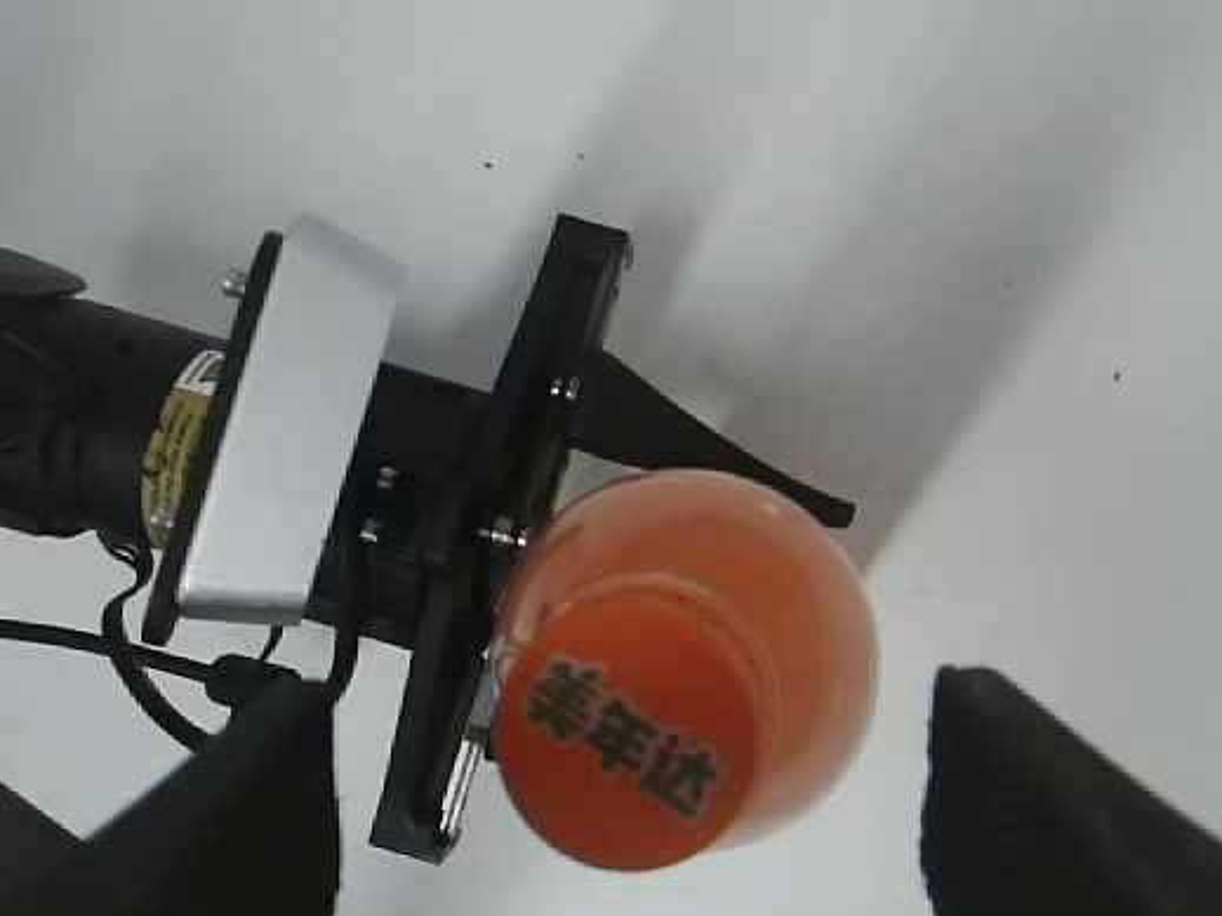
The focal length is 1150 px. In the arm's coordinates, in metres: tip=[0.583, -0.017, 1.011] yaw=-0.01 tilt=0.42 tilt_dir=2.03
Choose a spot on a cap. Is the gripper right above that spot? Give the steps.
Cap: pixel (629, 733)
Where the gripper would land: (635, 764)
Offset right in the image ≈ 0.000 m
Offset up in the image ≈ 0.003 m
Image right, in the arm's axes = (cos(yaw), sin(yaw)) = (cos(-0.01), sin(-0.01)) = (1.000, -0.010)
Image up, in the arm's axes = (-sin(yaw), cos(yaw)) = (0.010, 1.000)
Move = offset right × image right + offset up × image up = 0.000 × (1.000, -0.010) + 0.003 × (0.010, 1.000) = (0.000, 0.003) m
Goal = tip + move = (0.583, -0.017) + (0.000, 0.003) = (0.583, -0.014) m
Distance to move = √(0.000² + 0.003²) = 0.003 m
Lined up (within 0.02 m)? 0.003 < 0.02, so yes
